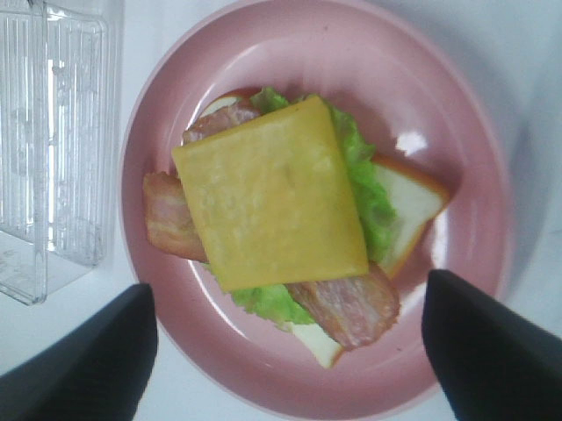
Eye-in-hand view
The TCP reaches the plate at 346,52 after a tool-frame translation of 1 in right, 2 in up and 4 in forward.
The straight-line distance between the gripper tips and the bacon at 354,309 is 3 in.
